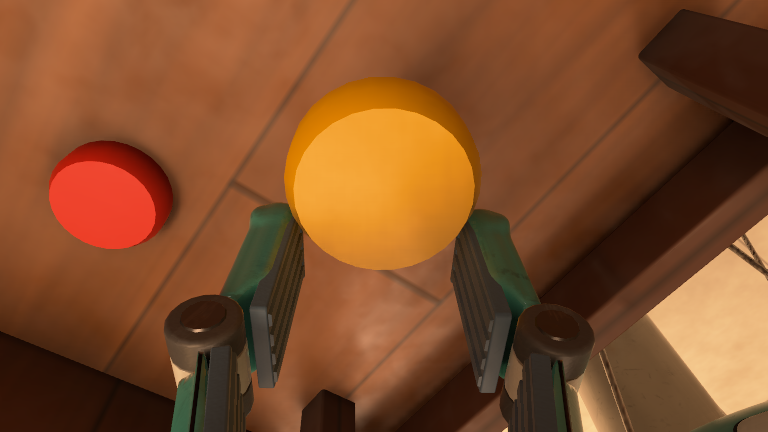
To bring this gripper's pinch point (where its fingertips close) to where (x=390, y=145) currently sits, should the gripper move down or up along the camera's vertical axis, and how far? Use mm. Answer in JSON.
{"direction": "up", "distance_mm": 31}

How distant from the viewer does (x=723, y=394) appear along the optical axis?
160.9 cm

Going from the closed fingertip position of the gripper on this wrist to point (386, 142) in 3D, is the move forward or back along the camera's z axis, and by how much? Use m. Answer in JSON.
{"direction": "back", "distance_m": 0.019}

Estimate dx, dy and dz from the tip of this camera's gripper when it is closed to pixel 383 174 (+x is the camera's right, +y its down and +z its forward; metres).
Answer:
(0.001, -0.025, -0.015)

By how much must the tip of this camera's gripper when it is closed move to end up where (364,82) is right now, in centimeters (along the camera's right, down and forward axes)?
(-0.3, -4.7, -1.3)

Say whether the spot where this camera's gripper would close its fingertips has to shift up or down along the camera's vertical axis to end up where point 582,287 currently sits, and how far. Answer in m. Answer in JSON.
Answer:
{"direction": "down", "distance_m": 0.021}

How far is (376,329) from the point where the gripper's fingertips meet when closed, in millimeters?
162

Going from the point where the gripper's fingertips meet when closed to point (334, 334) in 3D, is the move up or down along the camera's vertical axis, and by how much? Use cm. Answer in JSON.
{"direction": "down", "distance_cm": 5.3}

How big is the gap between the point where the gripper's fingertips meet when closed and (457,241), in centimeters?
2.4

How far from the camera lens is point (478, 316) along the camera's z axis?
0.381 ft

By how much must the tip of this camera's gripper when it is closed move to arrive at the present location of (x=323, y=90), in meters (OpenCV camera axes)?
(-0.025, -0.069, 0.085)

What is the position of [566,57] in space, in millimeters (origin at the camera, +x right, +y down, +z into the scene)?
(79, -68, 220)

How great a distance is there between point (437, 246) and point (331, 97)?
4.6 cm

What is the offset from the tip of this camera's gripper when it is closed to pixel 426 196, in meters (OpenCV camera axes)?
(0.012, -0.019, -0.011)

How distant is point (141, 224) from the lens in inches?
9.02

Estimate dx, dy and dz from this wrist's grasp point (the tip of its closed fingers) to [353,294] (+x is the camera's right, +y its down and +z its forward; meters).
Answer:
(-0.015, 0.028, 0.141)

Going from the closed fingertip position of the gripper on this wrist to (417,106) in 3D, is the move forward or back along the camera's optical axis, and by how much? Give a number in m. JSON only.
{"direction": "back", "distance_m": 0.020}

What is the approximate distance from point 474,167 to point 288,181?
4.5cm

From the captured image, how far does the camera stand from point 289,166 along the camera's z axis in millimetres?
123

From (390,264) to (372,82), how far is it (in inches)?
1.83
